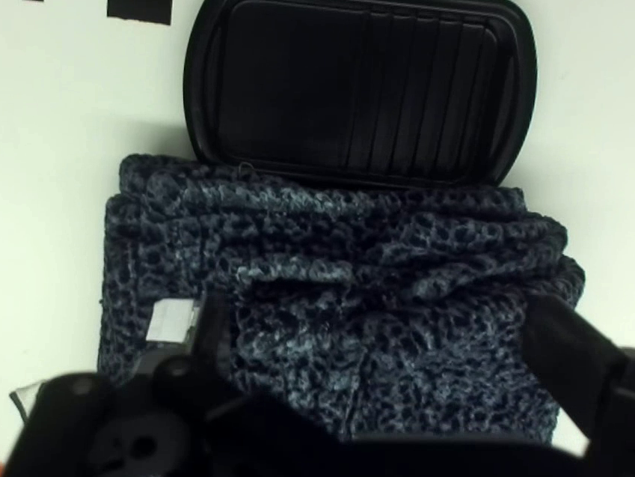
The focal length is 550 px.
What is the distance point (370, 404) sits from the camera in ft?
1.273

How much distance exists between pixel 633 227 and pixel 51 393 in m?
0.496

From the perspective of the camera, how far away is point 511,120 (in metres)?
0.433

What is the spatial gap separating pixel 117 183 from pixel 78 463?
1.325ft

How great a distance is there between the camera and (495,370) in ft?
1.217

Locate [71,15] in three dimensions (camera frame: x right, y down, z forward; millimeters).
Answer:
(-196, -178, 424)

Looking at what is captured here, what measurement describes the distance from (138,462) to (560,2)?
452mm

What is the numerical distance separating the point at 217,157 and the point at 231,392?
35.2 cm

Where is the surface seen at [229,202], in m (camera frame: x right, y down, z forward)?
(-0.065, -0.026, 0.400)

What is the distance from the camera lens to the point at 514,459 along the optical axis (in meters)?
0.093

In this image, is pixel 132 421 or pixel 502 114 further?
pixel 502 114

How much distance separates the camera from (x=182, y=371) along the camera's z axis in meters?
0.109

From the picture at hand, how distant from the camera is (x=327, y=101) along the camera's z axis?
44.1cm

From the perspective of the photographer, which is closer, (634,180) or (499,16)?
(499,16)

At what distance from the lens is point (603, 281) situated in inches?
19.49

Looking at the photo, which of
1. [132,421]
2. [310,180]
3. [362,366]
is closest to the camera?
[132,421]

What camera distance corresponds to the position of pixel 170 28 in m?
0.429

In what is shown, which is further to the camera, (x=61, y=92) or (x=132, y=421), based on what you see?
(x=61, y=92)

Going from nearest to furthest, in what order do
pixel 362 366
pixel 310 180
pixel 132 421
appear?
pixel 132 421, pixel 362 366, pixel 310 180

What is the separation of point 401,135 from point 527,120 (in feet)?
0.306

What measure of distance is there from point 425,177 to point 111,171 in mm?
263

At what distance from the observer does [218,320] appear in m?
0.134

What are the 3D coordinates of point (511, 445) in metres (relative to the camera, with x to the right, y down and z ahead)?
(0.033, 0.035, 0.097)
